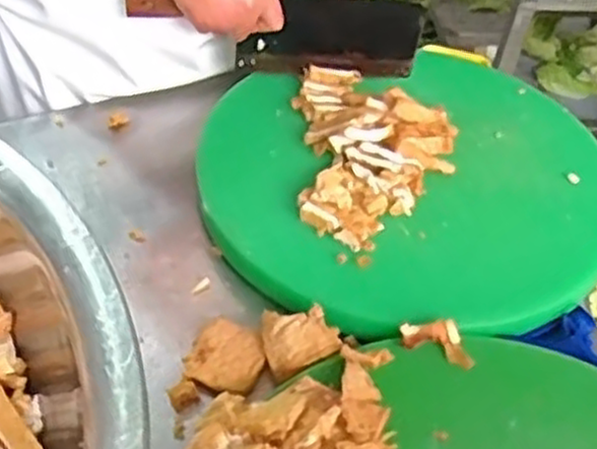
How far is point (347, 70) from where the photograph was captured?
0.848 m

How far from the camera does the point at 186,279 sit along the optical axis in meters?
0.709

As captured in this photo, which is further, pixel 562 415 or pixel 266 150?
pixel 266 150

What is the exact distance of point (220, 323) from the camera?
2.125 feet

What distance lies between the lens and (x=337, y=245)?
2.227ft

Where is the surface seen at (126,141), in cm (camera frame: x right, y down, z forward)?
(-17.9, -8.6, 82.0)

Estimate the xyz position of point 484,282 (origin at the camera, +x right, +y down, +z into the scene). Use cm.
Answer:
(16.2, 5.1, 68.6)

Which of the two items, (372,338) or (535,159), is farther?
(535,159)

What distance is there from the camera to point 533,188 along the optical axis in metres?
0.757

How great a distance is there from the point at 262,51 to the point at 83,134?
0.683 ft

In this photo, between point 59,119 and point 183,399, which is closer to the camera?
point 183,399

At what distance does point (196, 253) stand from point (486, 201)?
276 mm

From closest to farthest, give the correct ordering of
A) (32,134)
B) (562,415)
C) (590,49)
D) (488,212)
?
(562,415), (488,212), (32,134), (590,49)

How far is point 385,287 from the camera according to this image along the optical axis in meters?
0.656

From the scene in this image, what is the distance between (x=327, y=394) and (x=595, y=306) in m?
1.399

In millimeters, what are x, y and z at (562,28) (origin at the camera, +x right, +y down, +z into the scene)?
(847, -626, 2511)

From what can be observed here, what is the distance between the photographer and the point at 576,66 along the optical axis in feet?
8.246

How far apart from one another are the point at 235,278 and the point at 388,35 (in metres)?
0.313

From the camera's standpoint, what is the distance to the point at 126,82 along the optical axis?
0.858m

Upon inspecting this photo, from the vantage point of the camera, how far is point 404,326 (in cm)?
61.9

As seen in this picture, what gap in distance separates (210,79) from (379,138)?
0.227 m

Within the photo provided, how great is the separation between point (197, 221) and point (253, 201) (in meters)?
0.080

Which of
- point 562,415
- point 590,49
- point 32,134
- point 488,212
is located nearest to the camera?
point 562,415
